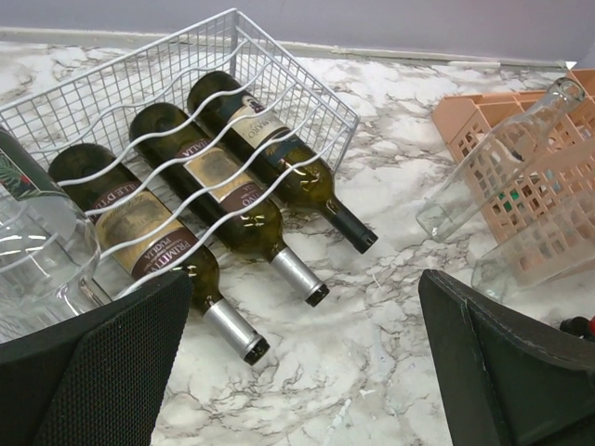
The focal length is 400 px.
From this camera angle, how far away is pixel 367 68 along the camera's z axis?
696mm

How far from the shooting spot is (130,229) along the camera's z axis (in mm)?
396

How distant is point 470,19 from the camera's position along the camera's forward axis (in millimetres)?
704

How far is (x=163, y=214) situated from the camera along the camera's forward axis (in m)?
0.414

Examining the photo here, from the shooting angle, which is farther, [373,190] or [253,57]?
[253,57]

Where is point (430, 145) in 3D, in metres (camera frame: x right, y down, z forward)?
(0.216, -0.125, 0.637)

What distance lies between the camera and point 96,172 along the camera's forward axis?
1.361 ft

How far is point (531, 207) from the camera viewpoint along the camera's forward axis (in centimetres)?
50.6

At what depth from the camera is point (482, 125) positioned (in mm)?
562

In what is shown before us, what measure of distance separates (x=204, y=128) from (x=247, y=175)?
0.098 m

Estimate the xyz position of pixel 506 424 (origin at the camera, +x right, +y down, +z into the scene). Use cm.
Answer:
(4.4, 4.2, 8.0)

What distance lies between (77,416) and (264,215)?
0.360 meters

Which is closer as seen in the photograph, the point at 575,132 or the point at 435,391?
the point at 435,391

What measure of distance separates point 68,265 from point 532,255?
0.518 metres

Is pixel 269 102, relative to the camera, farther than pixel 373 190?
Yes

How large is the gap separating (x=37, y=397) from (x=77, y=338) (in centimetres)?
1.6

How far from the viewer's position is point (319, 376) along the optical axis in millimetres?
440
